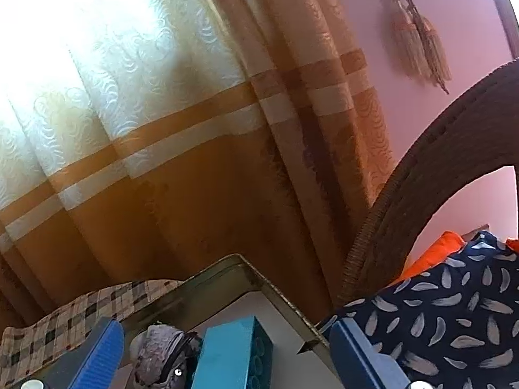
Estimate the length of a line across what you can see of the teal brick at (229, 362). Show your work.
Actual size ≈ 4.8 cm
Endpoints: (199, 354), (271, 375)
Size in pixels = √((271 - 199)² + (375 - 354)²) = 75 px
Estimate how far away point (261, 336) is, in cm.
21.1
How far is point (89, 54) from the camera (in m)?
0.40
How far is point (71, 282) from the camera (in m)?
0.59
